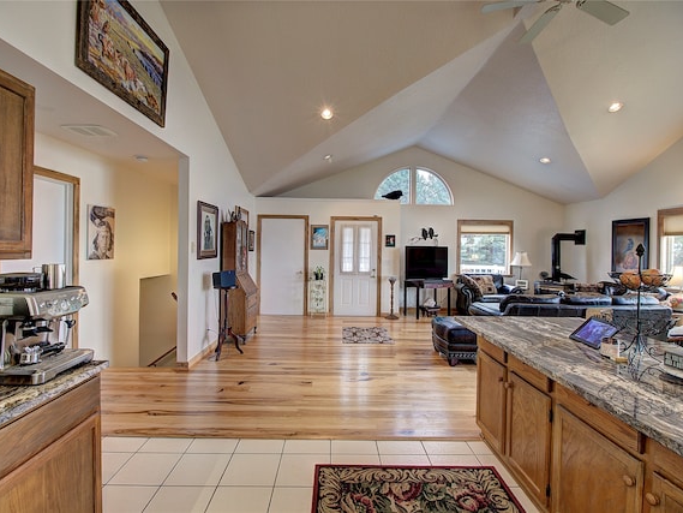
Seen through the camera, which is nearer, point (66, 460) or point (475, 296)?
point (66, 460)

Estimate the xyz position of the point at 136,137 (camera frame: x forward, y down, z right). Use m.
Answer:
(3.08, -1.09, -1.89)

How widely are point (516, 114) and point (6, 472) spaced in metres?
6.14

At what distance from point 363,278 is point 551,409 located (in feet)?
18.1

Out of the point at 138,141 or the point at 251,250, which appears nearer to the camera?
the point at 138,141

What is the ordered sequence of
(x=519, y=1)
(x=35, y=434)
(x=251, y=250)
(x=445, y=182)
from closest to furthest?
(x=35, y=434) < (x=519, y=1) < (x=251, y=250) < (x=445, y=182)

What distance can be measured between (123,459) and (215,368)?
166cm

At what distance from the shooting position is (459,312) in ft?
24.6

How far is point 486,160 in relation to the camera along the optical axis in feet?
23.4

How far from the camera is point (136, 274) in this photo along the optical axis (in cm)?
455

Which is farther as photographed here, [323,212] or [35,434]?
[323,212]

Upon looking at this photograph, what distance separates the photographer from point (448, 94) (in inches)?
192

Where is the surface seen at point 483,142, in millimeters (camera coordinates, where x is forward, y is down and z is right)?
(6394, -2166, 2691)

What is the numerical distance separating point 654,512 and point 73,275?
4.53 meters

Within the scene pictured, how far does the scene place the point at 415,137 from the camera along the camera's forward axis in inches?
274

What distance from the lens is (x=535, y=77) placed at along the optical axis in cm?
418

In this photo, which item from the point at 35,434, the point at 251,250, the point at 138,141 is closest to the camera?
the point at 35,434

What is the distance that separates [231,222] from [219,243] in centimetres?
35

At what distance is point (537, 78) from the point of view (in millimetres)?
4190

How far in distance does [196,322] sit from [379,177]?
5304mm

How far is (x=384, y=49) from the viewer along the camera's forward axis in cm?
351

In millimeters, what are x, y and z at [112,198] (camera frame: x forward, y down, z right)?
(4059, -698, -2783)

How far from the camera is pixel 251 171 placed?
18.6ft
